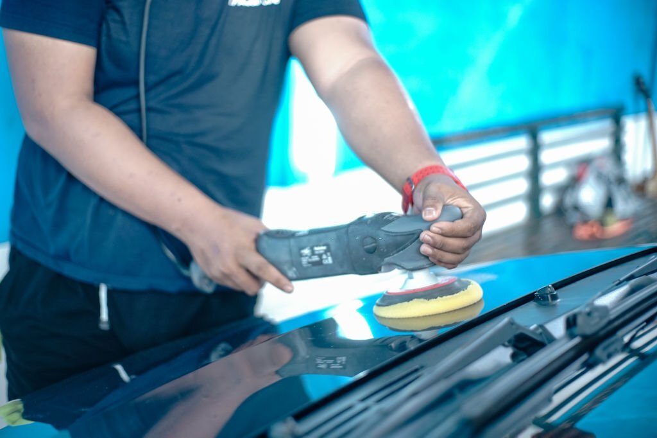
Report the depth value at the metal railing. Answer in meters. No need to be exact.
4.7
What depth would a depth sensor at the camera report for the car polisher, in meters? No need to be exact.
1.3
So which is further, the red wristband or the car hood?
red wristband
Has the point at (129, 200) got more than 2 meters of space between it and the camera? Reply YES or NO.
NO
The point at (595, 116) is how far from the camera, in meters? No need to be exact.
5.2
